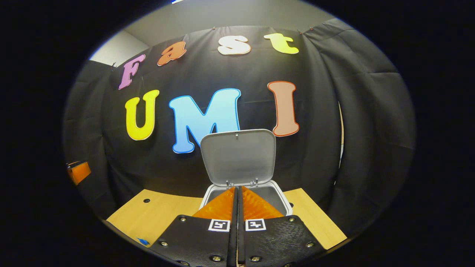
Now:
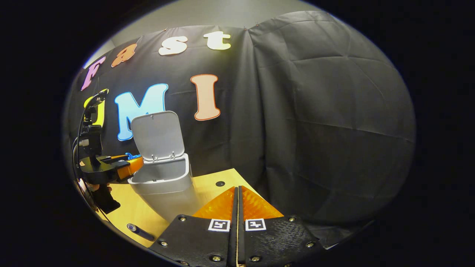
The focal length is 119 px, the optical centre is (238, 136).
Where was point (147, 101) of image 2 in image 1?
[215, 109]
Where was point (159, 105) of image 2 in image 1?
[230, 115]
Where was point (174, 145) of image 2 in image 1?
[261, 171]
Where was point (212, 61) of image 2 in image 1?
[285, 66]
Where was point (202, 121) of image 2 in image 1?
[280, 137]
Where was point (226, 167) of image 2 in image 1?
[294, 186]
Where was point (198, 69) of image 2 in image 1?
[273, 74]
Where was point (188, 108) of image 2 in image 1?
[265, 120]
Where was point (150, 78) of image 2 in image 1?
[215, 81]
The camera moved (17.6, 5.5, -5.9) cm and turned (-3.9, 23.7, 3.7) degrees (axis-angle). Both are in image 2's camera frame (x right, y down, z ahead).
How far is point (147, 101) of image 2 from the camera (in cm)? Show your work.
In image 1: (215, 109)
Lens distortion: too large to triangulate
Depth: about 47.6 cm
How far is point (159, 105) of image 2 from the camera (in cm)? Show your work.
In image 1: (230, 115)
Lens distortion: too large to triangulate
Depth: about 51.1 cm
